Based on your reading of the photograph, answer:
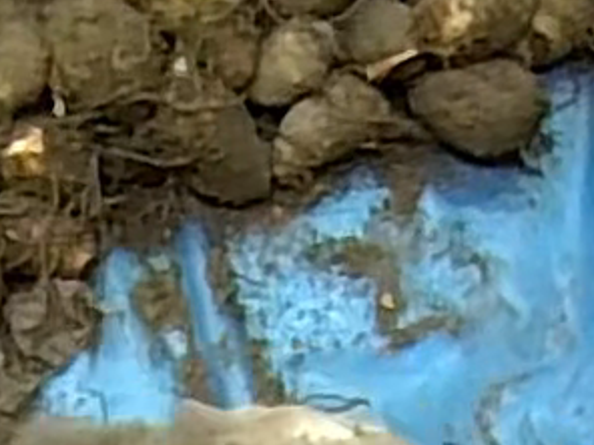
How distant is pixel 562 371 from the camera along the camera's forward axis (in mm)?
498

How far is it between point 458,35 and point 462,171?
0.206ft

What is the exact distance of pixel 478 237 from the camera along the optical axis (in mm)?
529

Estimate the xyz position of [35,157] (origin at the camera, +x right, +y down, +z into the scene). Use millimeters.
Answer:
(-97, -24, 490)

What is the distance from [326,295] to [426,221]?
52mm

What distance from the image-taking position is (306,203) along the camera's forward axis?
20.93 inches

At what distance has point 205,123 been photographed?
0.49m

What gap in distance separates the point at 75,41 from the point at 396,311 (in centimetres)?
15.8

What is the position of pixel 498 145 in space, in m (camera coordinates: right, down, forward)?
(0.079, -0.030, 0.521)

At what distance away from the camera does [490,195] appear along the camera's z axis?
53.7cm

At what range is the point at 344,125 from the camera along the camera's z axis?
519 millimetres

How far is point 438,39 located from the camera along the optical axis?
50.6 centimetres

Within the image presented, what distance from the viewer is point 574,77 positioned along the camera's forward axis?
56.1 cm

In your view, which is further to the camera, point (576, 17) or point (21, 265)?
point (576, 17)

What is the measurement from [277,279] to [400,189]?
0.06 meters

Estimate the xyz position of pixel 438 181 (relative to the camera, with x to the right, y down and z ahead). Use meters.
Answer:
(0.058, -0.017, 0.538)

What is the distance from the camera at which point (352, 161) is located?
54.2cm

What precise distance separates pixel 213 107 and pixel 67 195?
0.06 meters

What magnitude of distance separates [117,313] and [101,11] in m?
0.11
